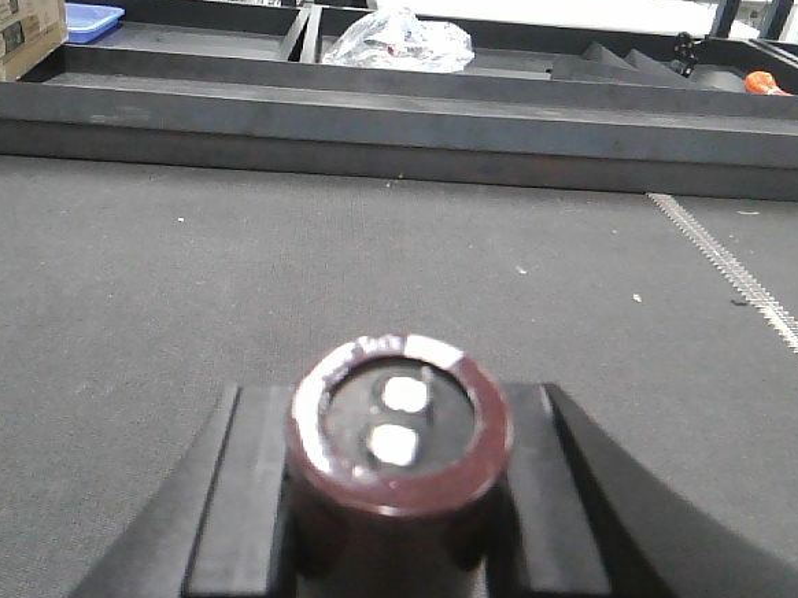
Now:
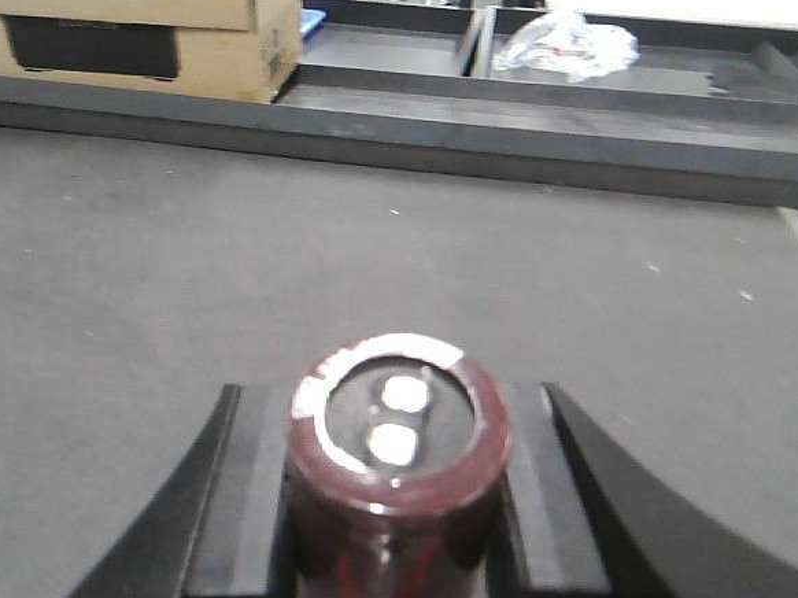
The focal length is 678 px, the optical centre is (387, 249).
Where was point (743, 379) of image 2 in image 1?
[652, 406]
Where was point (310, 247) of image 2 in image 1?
[43, 274]
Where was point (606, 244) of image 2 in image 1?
[461, 245]
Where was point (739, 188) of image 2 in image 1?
[603, 172]
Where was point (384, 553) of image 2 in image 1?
moved
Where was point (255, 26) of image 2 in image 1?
out of view
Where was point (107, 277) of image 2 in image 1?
out of view
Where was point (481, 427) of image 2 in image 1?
moved
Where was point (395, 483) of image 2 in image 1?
moved
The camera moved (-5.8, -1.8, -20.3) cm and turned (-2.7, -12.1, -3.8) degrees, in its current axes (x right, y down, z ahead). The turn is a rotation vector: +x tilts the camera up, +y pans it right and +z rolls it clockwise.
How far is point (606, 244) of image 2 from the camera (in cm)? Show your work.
Match in image 1: (461, 245)
Lens distortion: small
With the camera's turn undone = (461, 245) rotated by (2.7, 12.1, 3.8) degrees = (613, 222)
Shift in y = 222 − 244 = -22 px
Pixels from centre = 222 − 249 = -27 px
Depth = (focal length × move down − pixels from centre × move ahead) / shift = (678 × (-1.8) − (-27) × (-20.3)) / (-22) = (-1220.4 − 548.1) / (-22) = -1768.5 / (-22) = 80.4 cm
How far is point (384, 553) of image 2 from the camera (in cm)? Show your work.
Match in image 1: it moved, so can't triangulate
Depth by eye ≈ 8.7 cm
